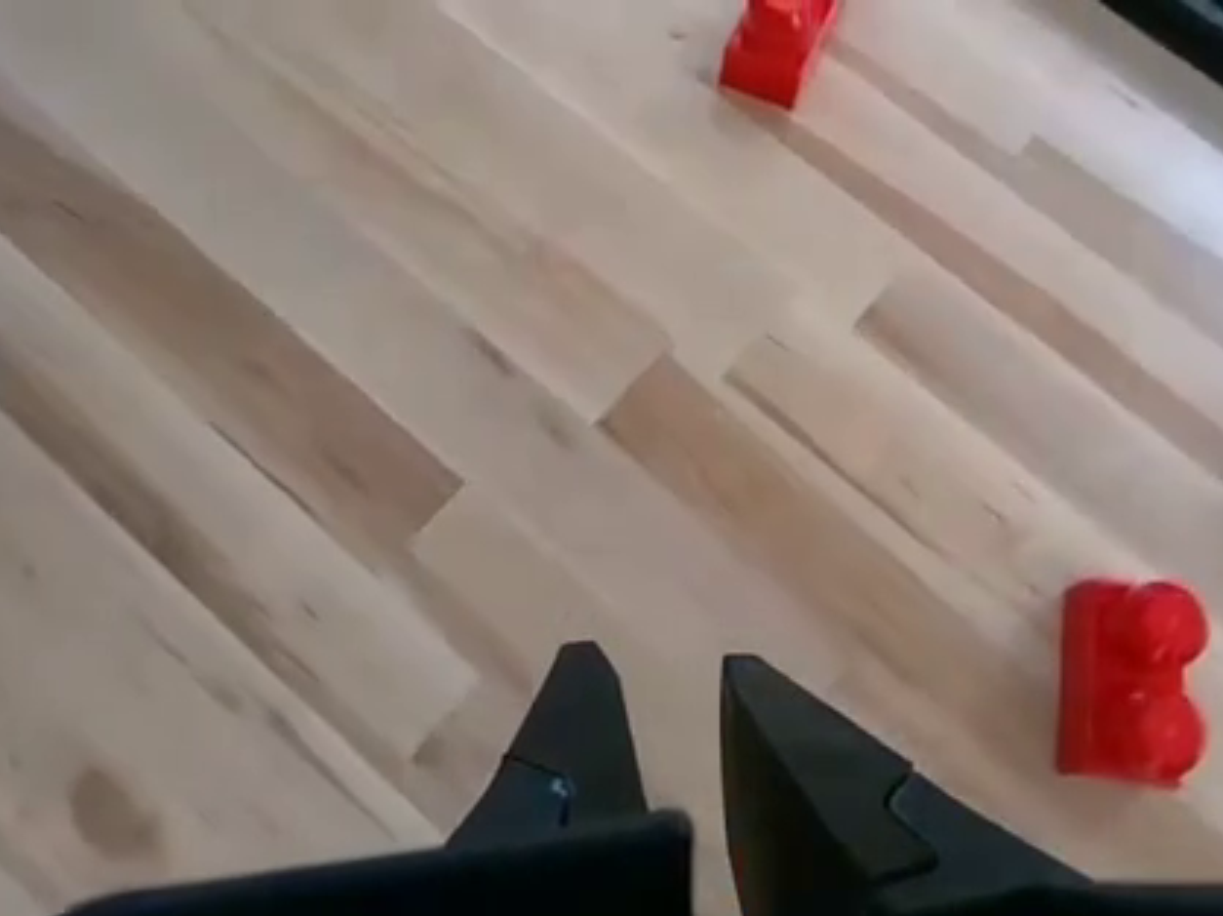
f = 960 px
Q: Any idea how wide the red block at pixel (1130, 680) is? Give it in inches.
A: About 1.5 in.
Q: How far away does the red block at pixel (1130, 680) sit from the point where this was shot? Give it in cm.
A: The depth is 29.0 cm.
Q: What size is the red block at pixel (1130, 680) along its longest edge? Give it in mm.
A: 61 mm or so.
